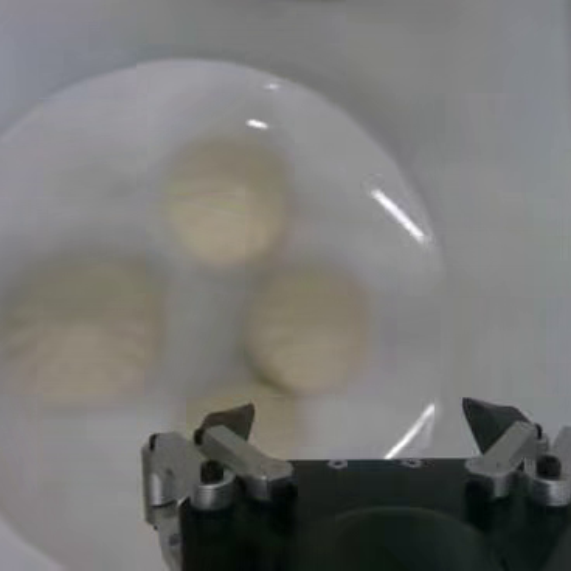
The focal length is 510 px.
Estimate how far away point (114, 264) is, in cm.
29.1
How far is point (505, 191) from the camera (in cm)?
43.5
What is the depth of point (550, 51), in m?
0.476
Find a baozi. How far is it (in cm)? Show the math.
Position in the image: (306, 328)
Edges: (307, 269), (307, 393)
Apparent span = 393 - 269 = 124 px
True span ≈ 8.2 cm
Distance from the camera = focal length · true span / apparent span = 510 · 8.2 / 124 = 33.7 cm
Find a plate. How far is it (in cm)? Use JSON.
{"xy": [25, 186], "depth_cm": 26.4}
